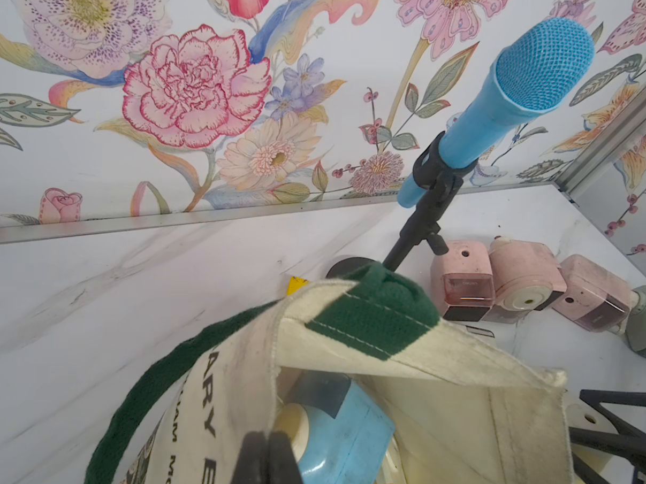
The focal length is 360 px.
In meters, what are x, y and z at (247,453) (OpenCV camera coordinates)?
(-0.018, 0.047, 0.082)

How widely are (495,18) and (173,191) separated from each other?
430 mm

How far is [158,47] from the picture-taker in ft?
1.052

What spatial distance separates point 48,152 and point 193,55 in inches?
7.17

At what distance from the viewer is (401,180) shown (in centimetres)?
62.0

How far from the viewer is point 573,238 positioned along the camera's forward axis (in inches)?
26.65

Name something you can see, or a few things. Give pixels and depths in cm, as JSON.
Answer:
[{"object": "blue sharpener", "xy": [343, 449], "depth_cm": 22.3}]

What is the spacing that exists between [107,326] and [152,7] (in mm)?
285

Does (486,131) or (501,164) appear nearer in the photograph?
(486,131)

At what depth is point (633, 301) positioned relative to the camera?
0.556 meters

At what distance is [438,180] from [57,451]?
1.271ft

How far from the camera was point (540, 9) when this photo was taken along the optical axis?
1.571 feet

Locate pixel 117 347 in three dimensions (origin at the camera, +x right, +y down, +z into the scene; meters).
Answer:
(-0.206, 0.099, 0.331)

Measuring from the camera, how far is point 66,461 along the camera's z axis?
26.5 cm

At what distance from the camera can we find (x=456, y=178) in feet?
1.072

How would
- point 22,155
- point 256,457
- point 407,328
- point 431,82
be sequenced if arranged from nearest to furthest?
1. point 256,457
2. point 407,328
3. point 22,155
4. point 431,82

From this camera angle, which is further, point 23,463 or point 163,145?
point 163,145

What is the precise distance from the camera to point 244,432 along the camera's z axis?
0.096 meters
